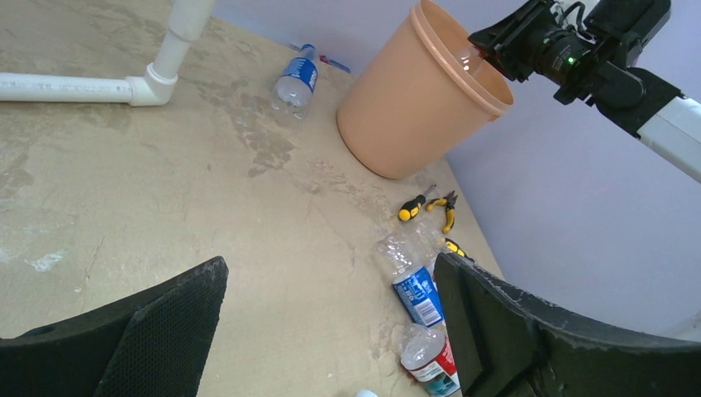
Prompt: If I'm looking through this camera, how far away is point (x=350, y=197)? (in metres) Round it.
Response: about 0.60 metres

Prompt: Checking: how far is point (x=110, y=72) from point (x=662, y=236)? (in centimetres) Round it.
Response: about 91 centimetres

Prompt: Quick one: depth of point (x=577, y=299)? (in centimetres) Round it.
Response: about 74 centimetres

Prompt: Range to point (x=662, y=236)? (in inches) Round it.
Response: about 25 inches

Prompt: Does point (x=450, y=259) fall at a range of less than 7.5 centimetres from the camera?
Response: no

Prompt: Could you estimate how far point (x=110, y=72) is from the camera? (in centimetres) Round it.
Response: about 43 centimetres

